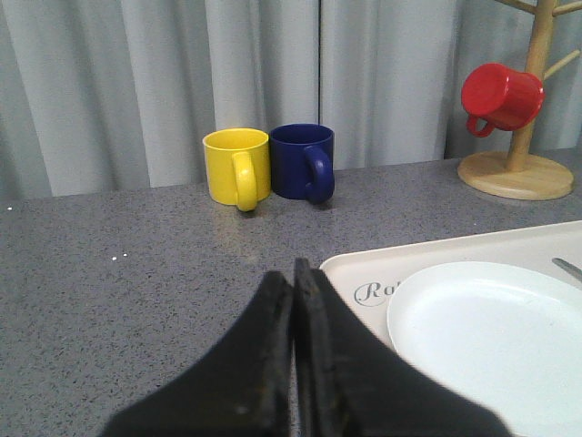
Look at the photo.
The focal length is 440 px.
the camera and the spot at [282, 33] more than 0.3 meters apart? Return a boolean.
true
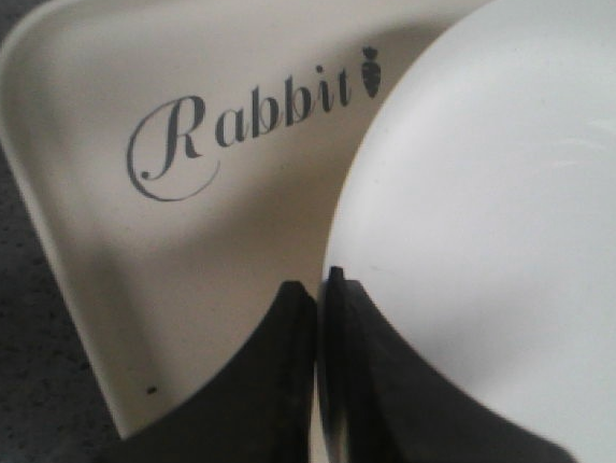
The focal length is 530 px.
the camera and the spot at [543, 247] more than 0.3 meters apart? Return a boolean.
false
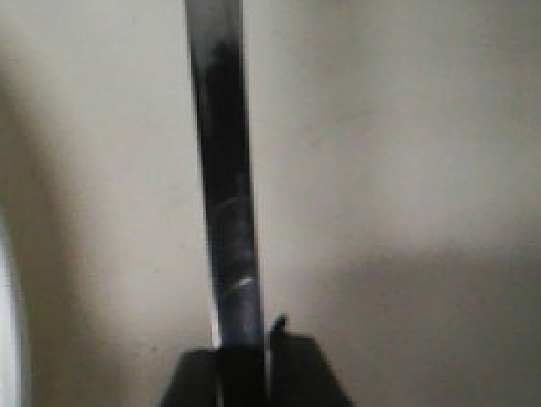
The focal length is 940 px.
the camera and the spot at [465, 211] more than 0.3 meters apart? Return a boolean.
false
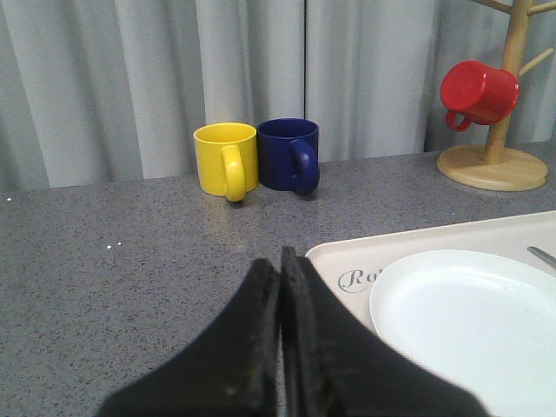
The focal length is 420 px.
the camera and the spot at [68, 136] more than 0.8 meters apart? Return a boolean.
false
